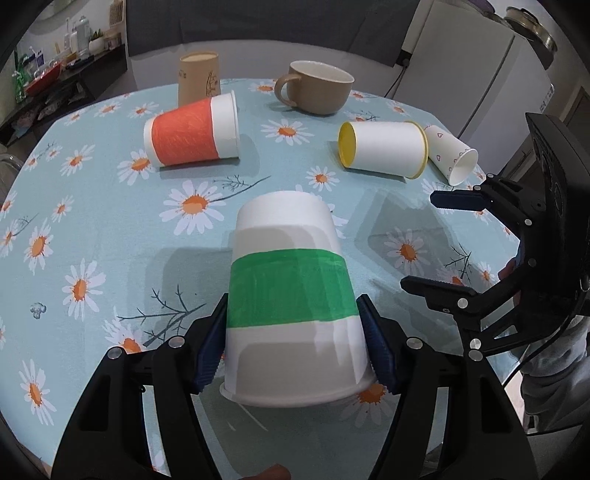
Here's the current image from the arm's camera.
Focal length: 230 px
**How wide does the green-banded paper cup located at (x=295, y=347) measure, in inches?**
2.1

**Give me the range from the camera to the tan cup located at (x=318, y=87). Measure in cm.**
25.5

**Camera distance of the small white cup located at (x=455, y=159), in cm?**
25.1

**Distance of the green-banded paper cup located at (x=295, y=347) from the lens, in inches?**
2.9

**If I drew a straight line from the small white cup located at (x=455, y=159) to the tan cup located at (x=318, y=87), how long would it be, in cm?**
21.9

